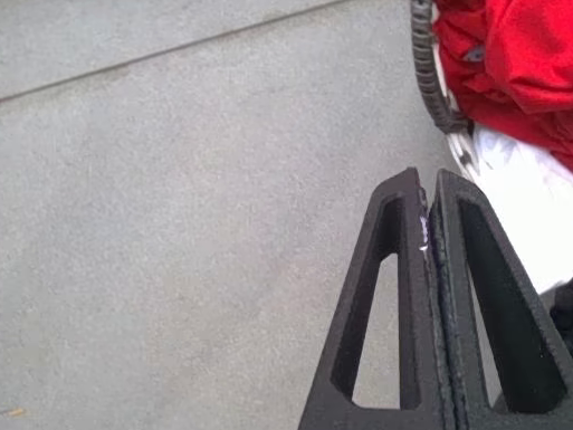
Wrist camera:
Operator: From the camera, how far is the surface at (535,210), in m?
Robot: around 0.460 m
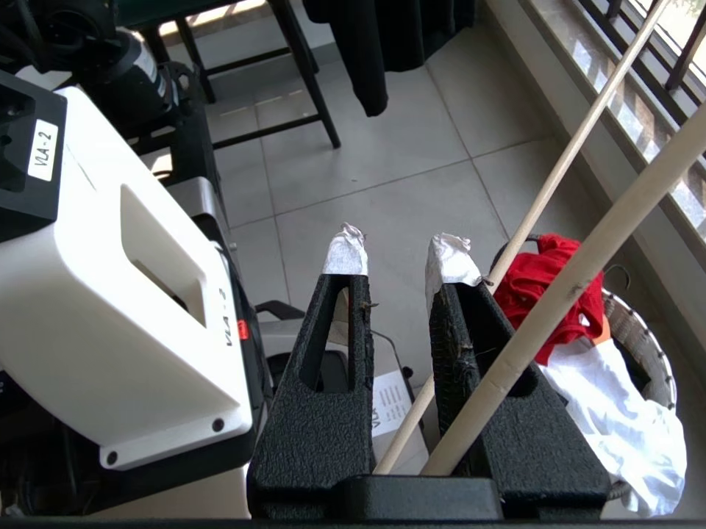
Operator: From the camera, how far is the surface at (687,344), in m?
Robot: around 1.009 m
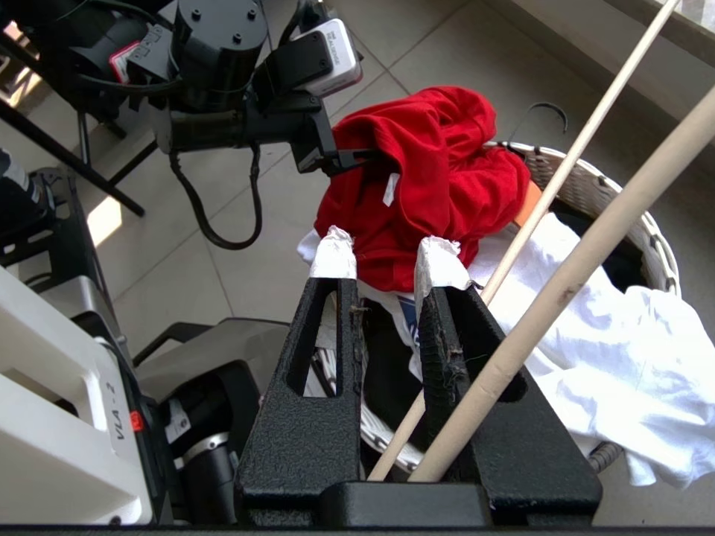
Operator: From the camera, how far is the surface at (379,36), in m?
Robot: around 1.183 m
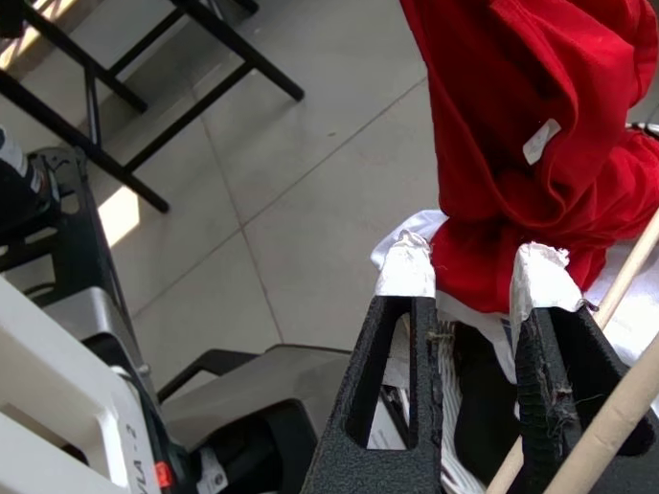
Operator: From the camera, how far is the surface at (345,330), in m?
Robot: around 1.051 m
